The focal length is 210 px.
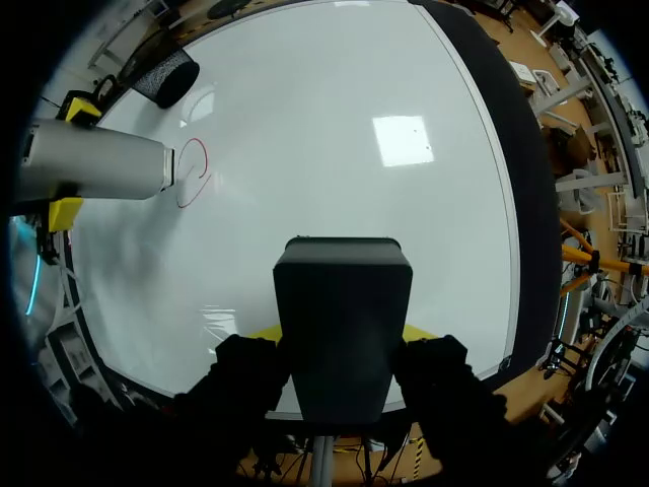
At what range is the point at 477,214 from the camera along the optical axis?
0.585ft

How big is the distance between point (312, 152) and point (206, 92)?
173mm

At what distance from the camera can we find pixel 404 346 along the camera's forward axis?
0.09 m

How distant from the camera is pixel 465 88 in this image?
0.553ft

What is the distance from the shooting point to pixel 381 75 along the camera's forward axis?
6.74 inches

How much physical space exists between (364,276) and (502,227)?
19.9 cm

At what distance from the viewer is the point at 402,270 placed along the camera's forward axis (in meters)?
0.07

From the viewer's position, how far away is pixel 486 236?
17.9 cm

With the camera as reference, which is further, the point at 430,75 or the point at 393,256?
the point at 430,75

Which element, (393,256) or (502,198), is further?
(502,198)

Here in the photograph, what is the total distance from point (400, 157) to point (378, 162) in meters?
0.02

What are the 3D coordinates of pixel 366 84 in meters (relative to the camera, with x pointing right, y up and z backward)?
(0.030, 0.162, -0.173)

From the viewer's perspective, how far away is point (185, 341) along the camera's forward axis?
7.71 inches

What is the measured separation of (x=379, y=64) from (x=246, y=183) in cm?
19.3

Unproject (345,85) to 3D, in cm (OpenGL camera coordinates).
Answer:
(0.8, 16.0, -17.3)

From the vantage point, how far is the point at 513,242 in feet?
0.59

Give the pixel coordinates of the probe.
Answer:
(96, 172)

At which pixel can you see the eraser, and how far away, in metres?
[344,309], 0.077 metres
